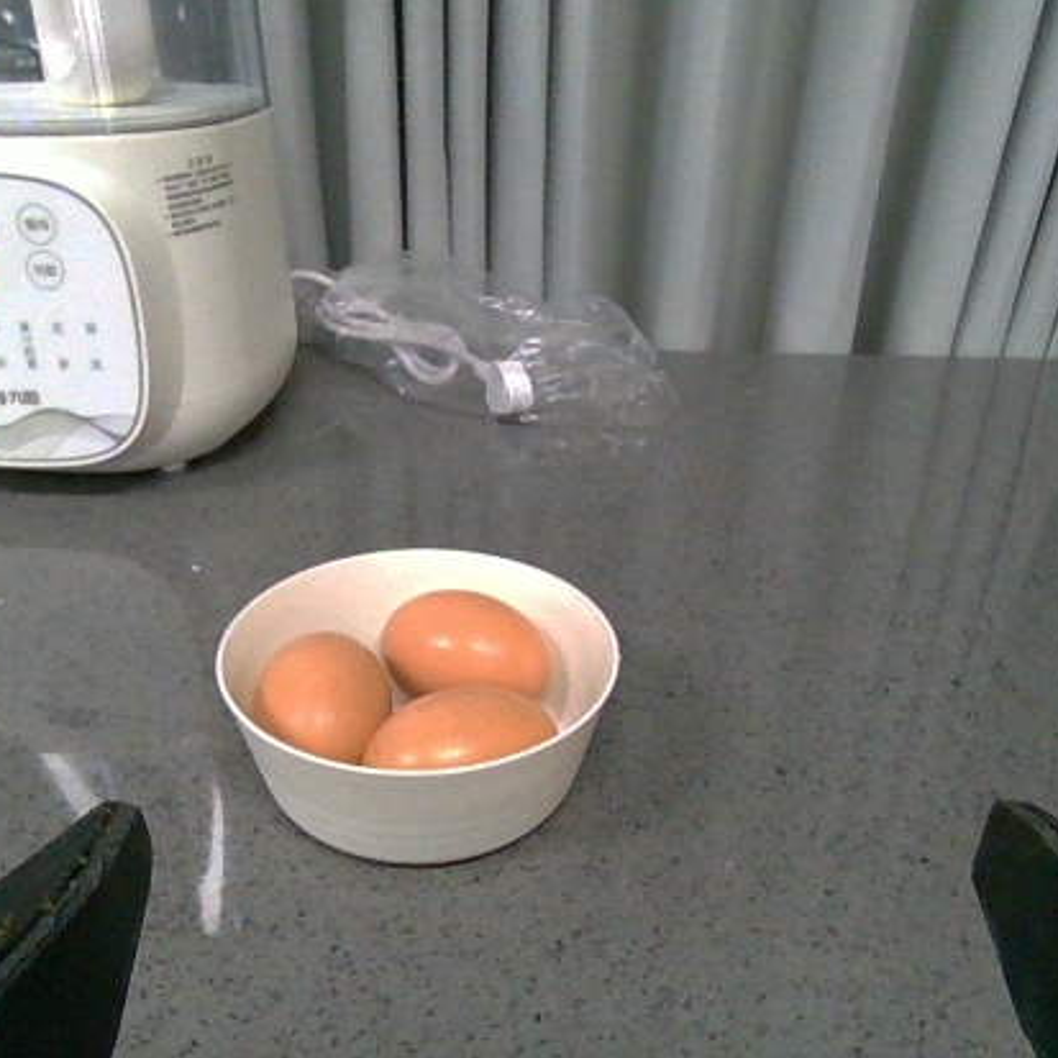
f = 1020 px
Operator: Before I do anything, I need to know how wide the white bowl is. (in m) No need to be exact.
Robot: 0.11
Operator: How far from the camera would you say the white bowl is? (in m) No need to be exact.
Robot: 0.27
